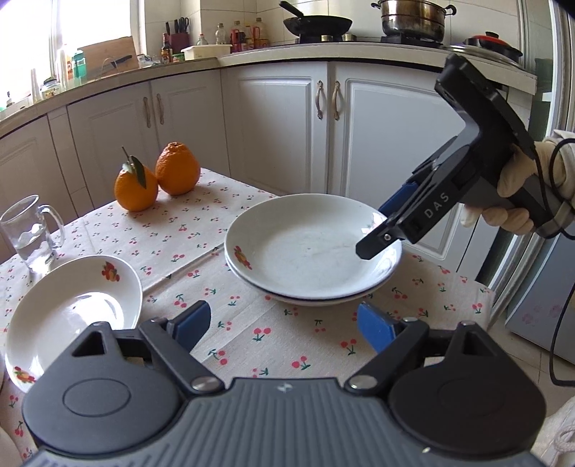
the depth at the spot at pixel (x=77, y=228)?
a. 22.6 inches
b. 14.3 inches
b.
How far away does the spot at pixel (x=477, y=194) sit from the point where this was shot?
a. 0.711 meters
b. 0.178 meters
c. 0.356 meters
b.
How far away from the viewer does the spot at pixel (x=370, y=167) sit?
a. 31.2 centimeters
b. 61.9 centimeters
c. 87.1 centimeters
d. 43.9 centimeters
c.
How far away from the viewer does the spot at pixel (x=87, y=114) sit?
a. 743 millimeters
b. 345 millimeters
a.
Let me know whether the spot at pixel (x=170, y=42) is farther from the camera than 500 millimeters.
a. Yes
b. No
a.
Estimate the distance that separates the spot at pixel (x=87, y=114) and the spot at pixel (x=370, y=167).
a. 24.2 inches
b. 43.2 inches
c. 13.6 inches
b.
